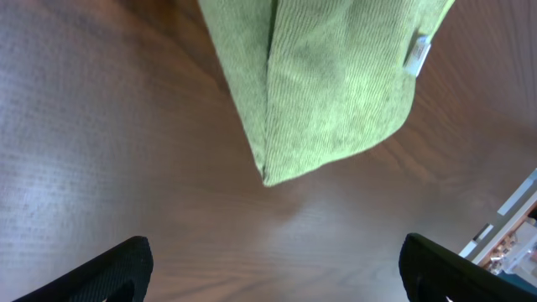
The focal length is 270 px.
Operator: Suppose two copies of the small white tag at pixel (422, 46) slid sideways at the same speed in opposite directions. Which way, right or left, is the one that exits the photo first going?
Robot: right
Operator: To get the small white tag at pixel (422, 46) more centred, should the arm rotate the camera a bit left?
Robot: no
